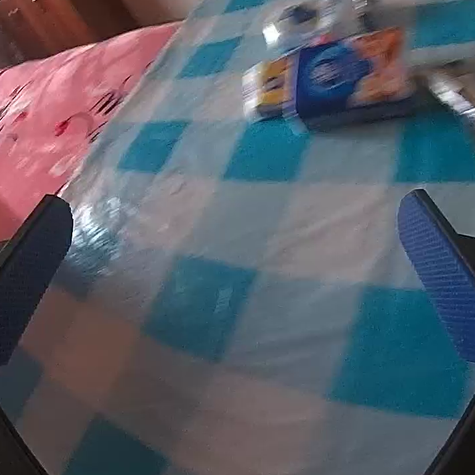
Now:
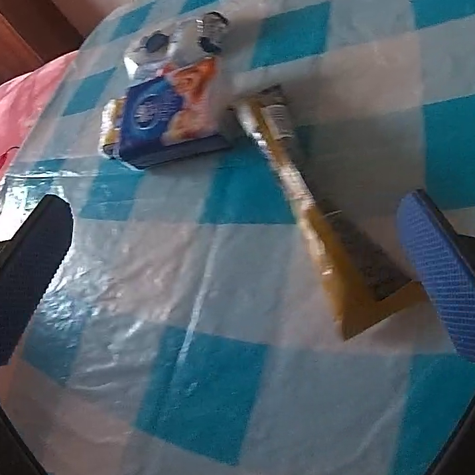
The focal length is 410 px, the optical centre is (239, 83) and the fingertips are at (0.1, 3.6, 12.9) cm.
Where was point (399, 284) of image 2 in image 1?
out of view
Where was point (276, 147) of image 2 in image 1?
out of view
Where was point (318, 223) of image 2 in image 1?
out of view
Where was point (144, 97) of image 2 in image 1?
[320, 59]
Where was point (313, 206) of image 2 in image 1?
out of view
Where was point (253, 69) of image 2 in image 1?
[418, 48]
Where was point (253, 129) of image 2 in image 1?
[452, 94]
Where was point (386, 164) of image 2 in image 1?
out of view
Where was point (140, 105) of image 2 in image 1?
[316, 66]
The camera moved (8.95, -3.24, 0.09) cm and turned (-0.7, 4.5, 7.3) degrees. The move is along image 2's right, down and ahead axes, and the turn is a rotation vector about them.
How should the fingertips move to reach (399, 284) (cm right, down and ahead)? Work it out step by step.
Match in image 1: out of view, so can't triangulate
Estimated depth ≈ 11.9 cm
Right of the camera ≈ 5.4 cm
Down from the camera ≈ 6.8 cm
Offset = (right, down, depth) − fingertips = (5.4, 6.8, 11.9) − (0.1, 3.6, 12.9) = (5.3, 3.2, -1.0) cm
If I closed now, would that point be between the fingertips? no
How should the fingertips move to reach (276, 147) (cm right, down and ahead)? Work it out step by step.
Match in image 1: out of view, so can't triangulate
Estimated depth ≈ 18.0 cm
Right of the camera = (x − centre x) × depth / focal length = (276 − 239) × 18.0 / 410 = 1.6 cm
Down from the camera = (y − centre y) × depth / focal length = (147 − 83) × 18.0 / 410 = 2.8 cm
Offset = (right, down, depth) − fingertips = (1.6, 2.8, 18.0) − (0.1, 3.6, 12.9) = (1.5, -0.8, 5.1) cm
If I closed now, would that point be between the fingertips? no
